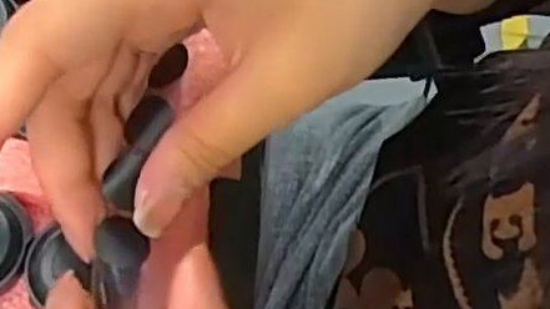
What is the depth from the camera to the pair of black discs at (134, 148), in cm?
19.1
